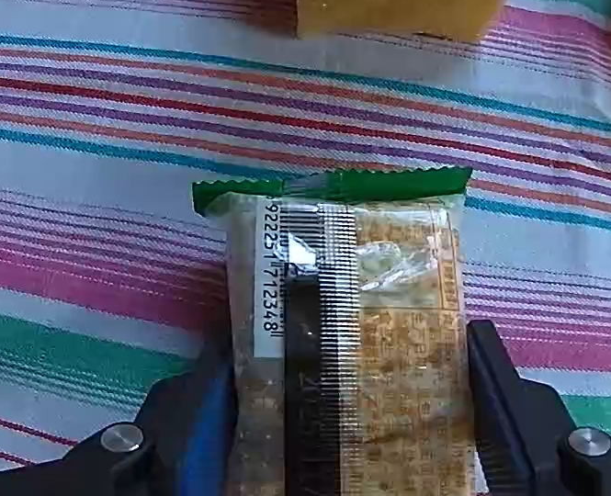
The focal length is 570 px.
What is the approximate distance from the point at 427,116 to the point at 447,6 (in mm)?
31

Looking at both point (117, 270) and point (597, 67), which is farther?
point (597, 67)

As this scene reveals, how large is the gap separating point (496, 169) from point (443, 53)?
0.123ft

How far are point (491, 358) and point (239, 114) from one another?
8.5 centimetres

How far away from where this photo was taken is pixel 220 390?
0.326 ft

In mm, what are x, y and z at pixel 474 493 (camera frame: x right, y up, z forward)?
(31, -48, 98)

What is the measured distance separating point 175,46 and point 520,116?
0.098m

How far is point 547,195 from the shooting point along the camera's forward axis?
0.139 metres

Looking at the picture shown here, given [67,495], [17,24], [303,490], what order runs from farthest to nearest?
1. [17,24]
2. [303,490]
3. [67,495]

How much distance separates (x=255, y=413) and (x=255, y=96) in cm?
8.1

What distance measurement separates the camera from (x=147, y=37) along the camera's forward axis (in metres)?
0.146

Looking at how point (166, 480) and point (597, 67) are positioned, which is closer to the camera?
point (166, 480)

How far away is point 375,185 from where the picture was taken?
117 mm

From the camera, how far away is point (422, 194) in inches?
4.67

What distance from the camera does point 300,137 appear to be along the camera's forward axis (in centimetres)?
14.0

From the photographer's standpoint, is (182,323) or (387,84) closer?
(182,323)

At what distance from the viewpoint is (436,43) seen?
151mm

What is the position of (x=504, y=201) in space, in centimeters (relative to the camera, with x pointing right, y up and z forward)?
(5.1, 1.1, 13.8)

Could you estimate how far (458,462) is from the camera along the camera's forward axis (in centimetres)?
9.9

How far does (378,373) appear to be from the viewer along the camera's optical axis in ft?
0.343

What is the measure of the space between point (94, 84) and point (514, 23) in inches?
4.93

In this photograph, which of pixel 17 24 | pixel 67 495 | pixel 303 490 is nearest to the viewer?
pixel 67 495

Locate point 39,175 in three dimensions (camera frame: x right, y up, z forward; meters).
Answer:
(-0.069, 0.017, 0.134)
